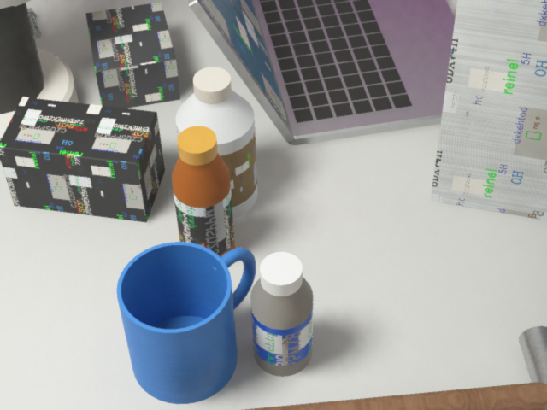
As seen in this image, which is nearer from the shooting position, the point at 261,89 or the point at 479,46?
the point at 479,46

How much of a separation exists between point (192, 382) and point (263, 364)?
0.201 feet

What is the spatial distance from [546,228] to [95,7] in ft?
1.744

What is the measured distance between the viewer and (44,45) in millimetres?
1070

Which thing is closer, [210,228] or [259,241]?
[210,228]

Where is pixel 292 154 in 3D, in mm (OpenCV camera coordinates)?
(18, -47, 957)

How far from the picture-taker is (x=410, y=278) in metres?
0.857

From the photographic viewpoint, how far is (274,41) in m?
1.047

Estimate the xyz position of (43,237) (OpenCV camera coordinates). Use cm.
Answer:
(-19.8, 2.8, 89.4)

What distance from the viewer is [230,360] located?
0.779m

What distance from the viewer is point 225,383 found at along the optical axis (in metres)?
0.789

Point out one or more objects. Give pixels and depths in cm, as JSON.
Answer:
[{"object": "bottle", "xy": [202, 191], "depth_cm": 80.0}, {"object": "bolt", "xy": [34, 23], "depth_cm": 107.9}]

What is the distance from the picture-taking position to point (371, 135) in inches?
38.25

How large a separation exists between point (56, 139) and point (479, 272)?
14.50 inches

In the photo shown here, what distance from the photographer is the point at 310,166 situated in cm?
94.5

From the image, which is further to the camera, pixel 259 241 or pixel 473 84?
pixel 259 241

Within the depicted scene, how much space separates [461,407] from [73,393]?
0.290 metres

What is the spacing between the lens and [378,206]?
91.2 cm
